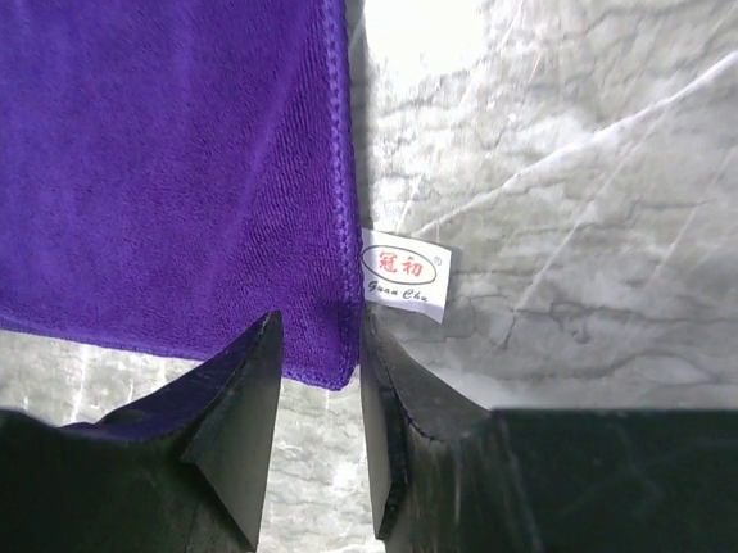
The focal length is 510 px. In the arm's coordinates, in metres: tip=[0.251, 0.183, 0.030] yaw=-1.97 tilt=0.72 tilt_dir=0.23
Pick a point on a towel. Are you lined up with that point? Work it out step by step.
Towel: at (137, 185)
Spot straight below the gripper: (337, 311)
Error right in the image ≈ -0.080 m
Error up in the image ≈ 0.035 m
Image right, in the arm's axes = (cos(yaw), sin(yaw)) = (cos(-1.97), sin(-1.97)) = (-0.389, -0.921)
Image up, in the arm's axes = (-sin(yaw), cos(yaw)) = (0.921, -0.389)
Move = error right × image right + error up × image up = -0.080 × (-0.389, -0.921) + 0.035 × (0.921, -0.389) = (0.063, 0.060) m
Target = tip + move = (0.251, 0.183) + (0.063, 0.060) = (0.314, 0.243) m
Distance to move = √(0.063² + 0.060²) = 0.087 m
Lined up (within 0.02 m)? 0.087 ≥ 0.02, so no
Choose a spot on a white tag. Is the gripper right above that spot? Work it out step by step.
White tag: at (406, 271)
Spot straight below the gripper: (337, 311)
Error right in the image ≈ 0.019 m
Error up in the image ≈ 0.014 m
Image right, in the arm's axes = (cos(yaw), sin(yaw)) = (cos(-1.97), sin(-1.97)) = (-0.389, -0.921)
Image up, in the arm's axes = (-sin(yaw), cos(yaw)) = (0.921, -0.389)
Move = error right × image right + error up × image up = 0.019 × (-0.389, -0.921) + 0.014 × (0.921, -0.389) = (0.006, -0.023) m
Target = tip + move = (0.251, 0.183) + (0.006, -0.023) = (0.257, 0.160) m
Distance to move = √(0.006² + (-0.023)²) = 0.024 m
Lined up (within 0.02 m)? 0.024 ≥ 0.02, so no
